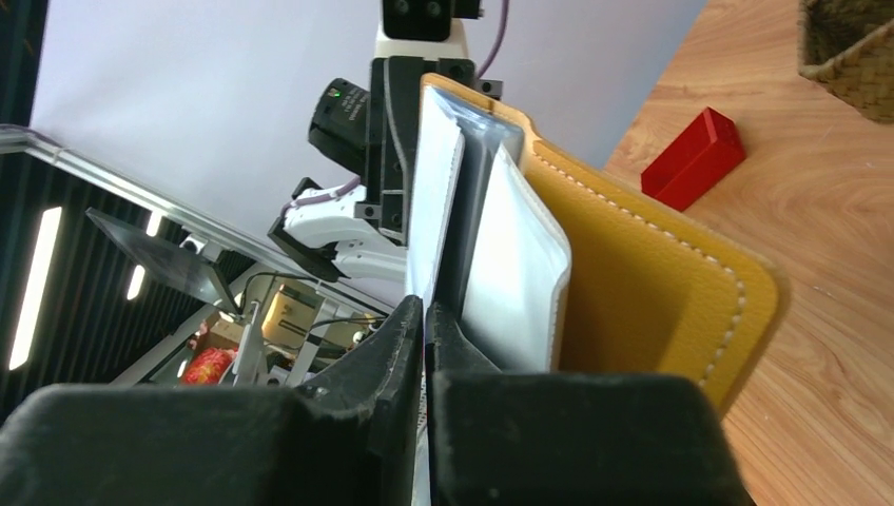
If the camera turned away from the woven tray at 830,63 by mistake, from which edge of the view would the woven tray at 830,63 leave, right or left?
right
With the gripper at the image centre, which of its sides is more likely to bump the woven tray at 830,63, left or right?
right
